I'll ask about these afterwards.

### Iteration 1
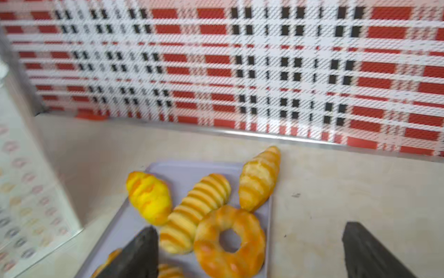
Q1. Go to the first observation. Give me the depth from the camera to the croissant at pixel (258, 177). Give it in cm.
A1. 41.9


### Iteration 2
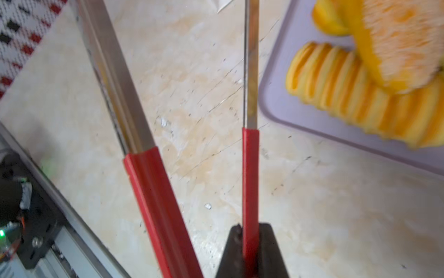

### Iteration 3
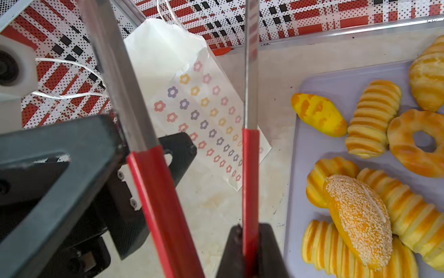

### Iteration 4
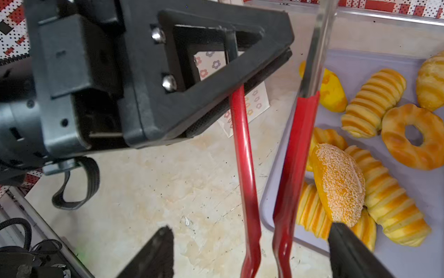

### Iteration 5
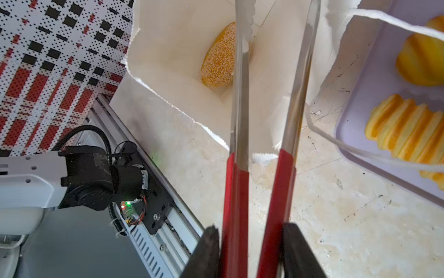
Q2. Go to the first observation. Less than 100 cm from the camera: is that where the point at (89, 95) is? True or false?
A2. true

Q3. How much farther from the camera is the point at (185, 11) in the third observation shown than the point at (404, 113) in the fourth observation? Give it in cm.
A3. 36.6


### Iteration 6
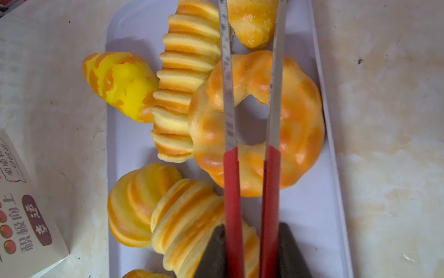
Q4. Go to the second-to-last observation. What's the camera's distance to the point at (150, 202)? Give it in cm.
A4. 48.6

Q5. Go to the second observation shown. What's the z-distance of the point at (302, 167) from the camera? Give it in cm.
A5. 23.6

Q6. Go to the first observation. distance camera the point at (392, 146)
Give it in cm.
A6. 51.3

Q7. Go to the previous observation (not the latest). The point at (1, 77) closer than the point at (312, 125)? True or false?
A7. false

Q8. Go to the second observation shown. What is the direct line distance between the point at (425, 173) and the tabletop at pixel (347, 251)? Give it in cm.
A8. 8.9

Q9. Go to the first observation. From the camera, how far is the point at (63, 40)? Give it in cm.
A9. 68.5

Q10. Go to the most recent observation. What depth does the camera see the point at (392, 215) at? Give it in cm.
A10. 15.1

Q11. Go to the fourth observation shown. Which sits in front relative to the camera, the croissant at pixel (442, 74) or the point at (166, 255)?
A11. point at (166, 255)

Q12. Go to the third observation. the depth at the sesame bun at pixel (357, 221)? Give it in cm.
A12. 27.7

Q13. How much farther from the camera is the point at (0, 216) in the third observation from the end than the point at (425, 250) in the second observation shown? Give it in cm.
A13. 47.1

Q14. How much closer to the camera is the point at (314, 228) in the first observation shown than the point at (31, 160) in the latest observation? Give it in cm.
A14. 9.1

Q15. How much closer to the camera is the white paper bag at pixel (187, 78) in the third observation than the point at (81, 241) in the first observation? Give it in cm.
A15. 13.0

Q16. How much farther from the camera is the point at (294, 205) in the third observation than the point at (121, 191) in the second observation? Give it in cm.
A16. 7.9

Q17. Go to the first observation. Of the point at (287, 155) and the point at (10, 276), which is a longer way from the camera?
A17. point at (287, 155)

